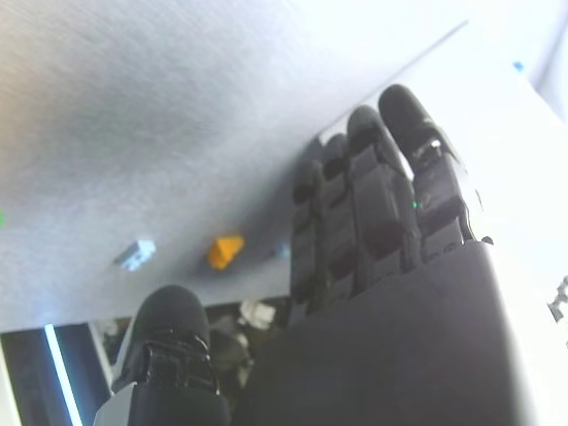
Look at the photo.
Compute the depth of the spot at (124, 168) in camera coordinates. Report lengths in cm. Approximately 22.8 cm.
distance from the spot at (519, 11) to the spot at (124, 168) in cm? Approximately 32.3 cm.
how far the spot at (155, 224) from the spot at (190, 185)
Report lengths in cm. Approximately 5.5 cm.
Is the spot at (211, 15) located more distant from the camera compared to the spot at (190, 185)? Return a boolean. False
How far is the spot at (519, 11) from me, looking through this camera in cm? Approximately 26.6 cm.
